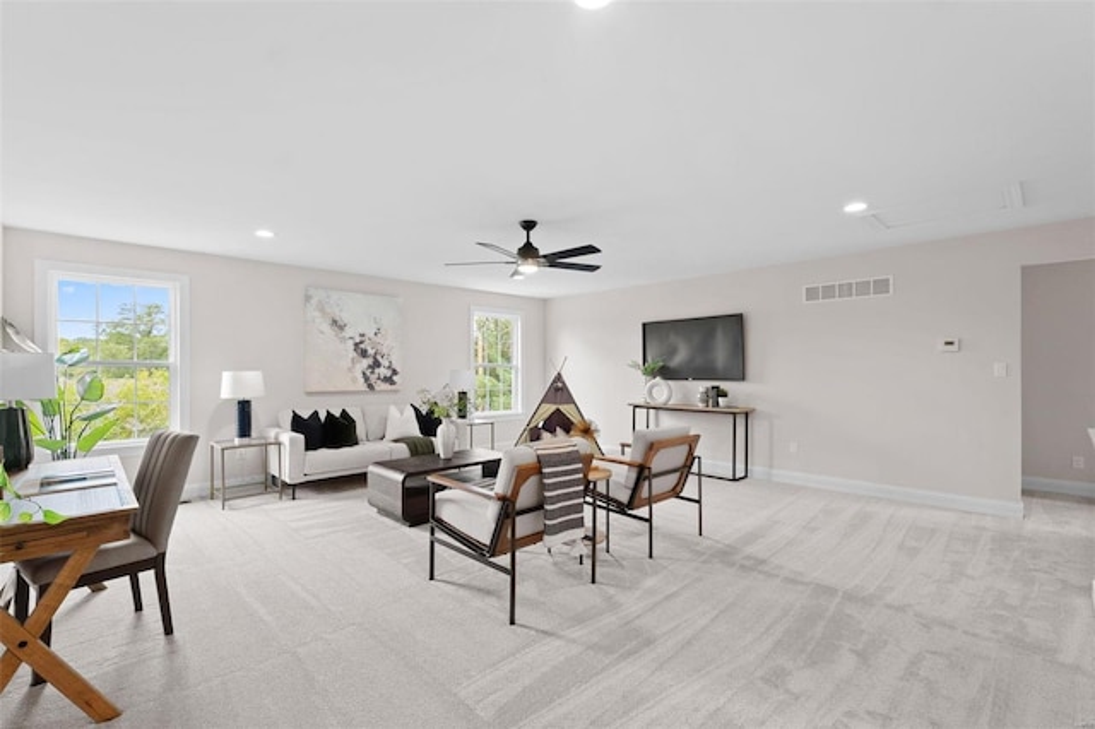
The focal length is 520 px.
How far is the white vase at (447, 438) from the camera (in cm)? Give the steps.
Edge pixels: (447, 418), (445, 458)
True span ≈ 36.7 cm
Apparent span = sqrt((447 - 445)^2 + (458 - 418)^2) = 40 px
Depth = focal length * true span / apparent span = 520 * 36.7 / 40 = 477.1 cm
